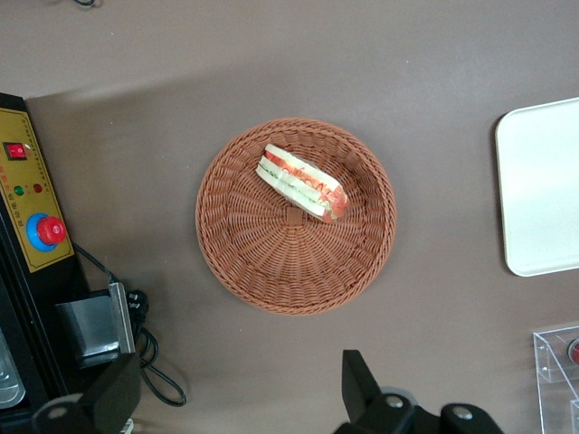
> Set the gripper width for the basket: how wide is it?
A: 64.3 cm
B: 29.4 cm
B: 29.4 cm
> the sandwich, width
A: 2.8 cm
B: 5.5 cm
B: 5.5 cm
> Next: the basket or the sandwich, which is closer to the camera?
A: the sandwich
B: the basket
A: the sandwich
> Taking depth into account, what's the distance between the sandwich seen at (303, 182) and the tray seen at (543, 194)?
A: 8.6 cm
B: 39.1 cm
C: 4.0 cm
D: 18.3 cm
B: 39.1 cm
